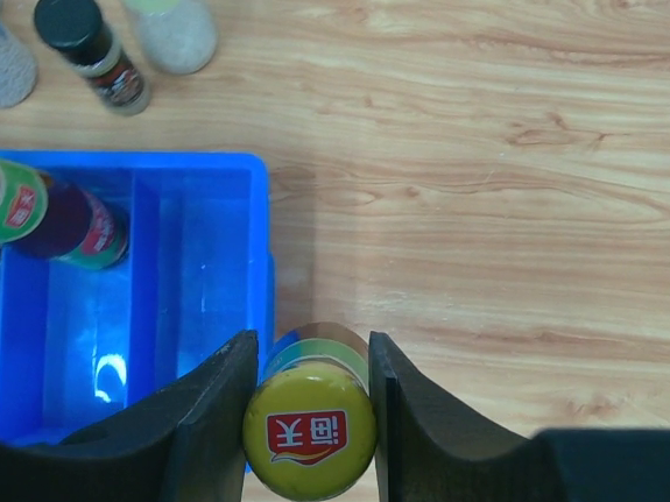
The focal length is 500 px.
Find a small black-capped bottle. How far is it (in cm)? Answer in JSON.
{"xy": [71, 28], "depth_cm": 29.8}
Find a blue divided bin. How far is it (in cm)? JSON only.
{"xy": [113, 331], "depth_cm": 38.3}
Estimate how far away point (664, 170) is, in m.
0.422
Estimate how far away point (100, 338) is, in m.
0.382
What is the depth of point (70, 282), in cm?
38.4
